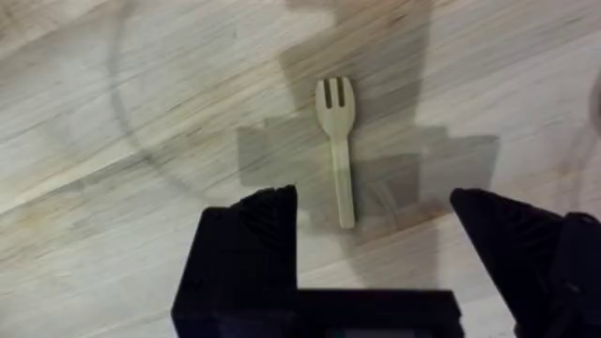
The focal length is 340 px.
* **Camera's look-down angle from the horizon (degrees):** 68
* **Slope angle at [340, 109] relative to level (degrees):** 3
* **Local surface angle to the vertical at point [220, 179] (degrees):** 90
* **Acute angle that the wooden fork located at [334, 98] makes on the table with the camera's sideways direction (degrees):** 87
